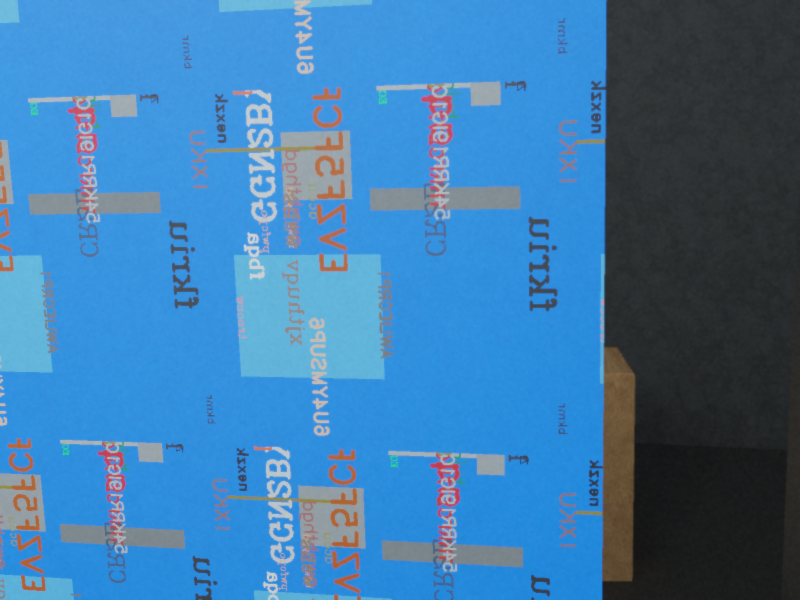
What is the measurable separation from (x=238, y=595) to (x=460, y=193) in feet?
0.267

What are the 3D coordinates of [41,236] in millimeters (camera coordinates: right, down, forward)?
(-62, -11, 173)

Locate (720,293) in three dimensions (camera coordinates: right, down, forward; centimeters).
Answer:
(100.4, -2.0, 315.8)

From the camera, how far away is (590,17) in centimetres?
15.0

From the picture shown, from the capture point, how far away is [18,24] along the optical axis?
0.167 meters

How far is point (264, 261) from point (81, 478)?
5.3 centimetres

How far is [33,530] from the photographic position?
0.604 feet

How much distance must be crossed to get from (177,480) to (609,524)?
88.58 inches

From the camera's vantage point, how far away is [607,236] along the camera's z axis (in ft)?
10.516

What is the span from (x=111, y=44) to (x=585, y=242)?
0.272ft

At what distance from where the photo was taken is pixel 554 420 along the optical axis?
162mm

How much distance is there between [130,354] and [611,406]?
216.3 centimetres

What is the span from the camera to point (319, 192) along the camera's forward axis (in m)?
0.162

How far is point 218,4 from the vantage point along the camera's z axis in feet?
0.525

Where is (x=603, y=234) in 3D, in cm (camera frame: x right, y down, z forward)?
(3.1, -1.0, 15.5)

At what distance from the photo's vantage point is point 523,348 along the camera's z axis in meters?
0.161

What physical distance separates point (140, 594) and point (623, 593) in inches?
88.83

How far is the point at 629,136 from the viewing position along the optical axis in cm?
313.4
